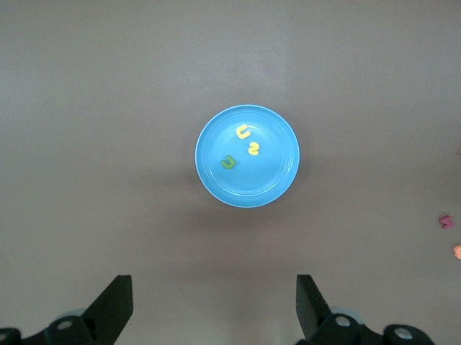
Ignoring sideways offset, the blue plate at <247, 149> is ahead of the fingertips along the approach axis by 15.2 inches.
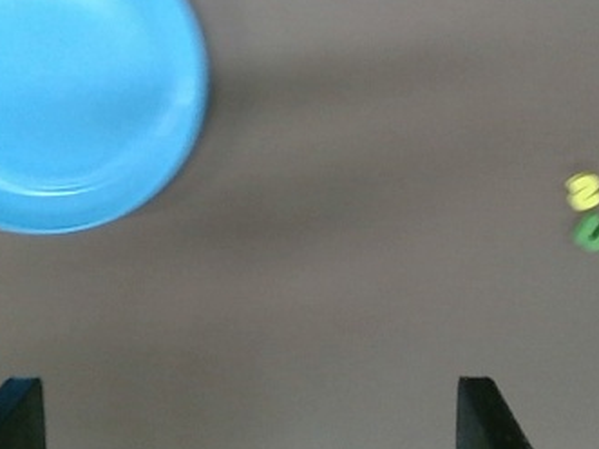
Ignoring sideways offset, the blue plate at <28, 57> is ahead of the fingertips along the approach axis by 10.6 inches.
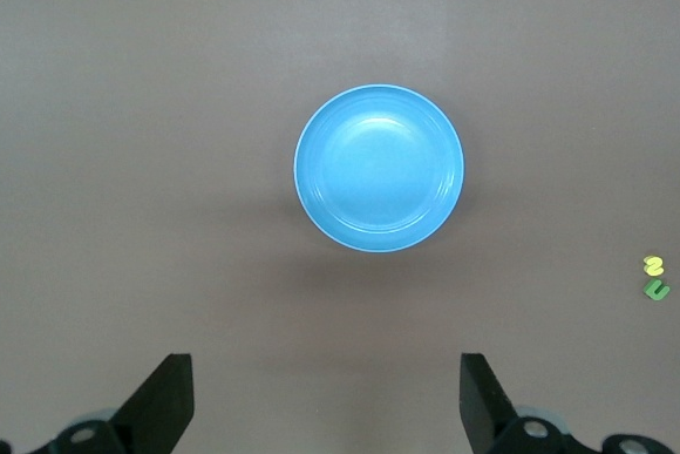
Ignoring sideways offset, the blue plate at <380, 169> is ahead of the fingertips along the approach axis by 15.2 inches.
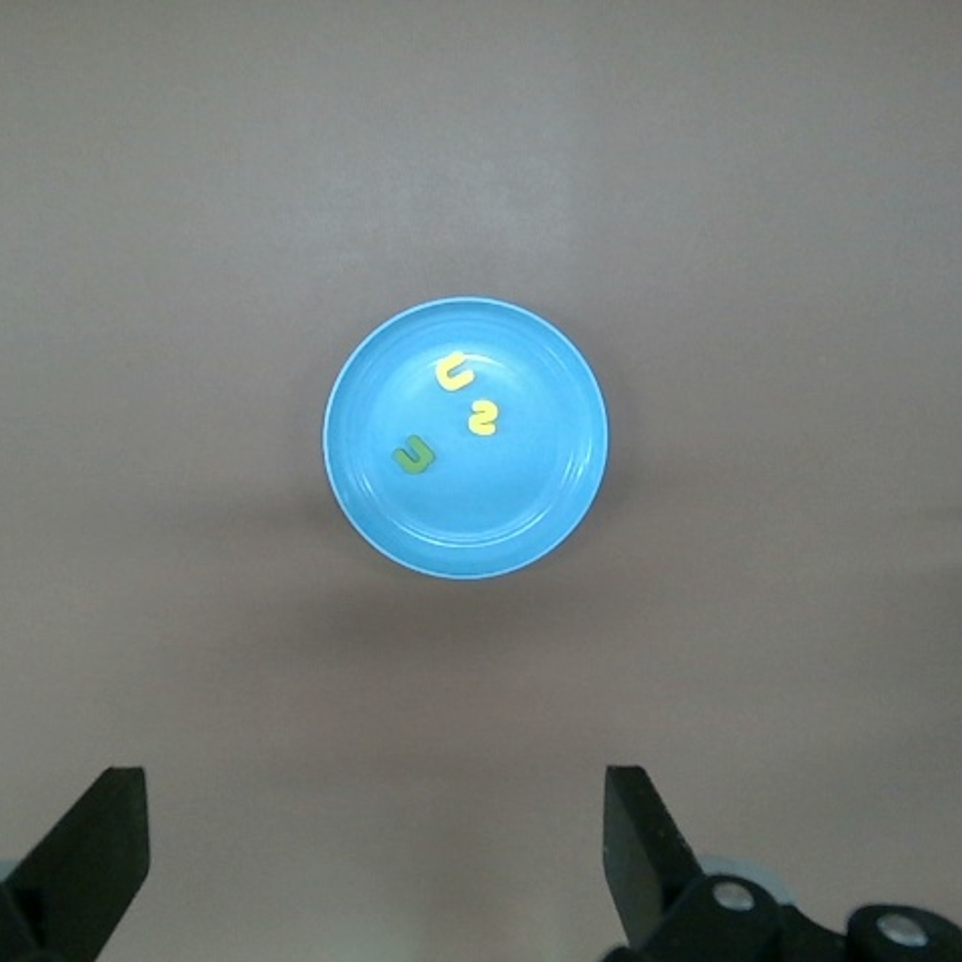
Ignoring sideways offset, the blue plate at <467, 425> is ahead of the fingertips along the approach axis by 15.7 inches.
